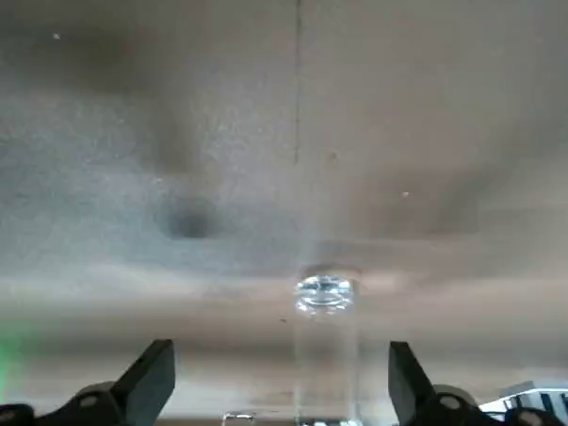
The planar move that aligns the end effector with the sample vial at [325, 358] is 0.7 inches right and 0.7 inches down.
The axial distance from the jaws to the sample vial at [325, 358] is 0.9 inches.
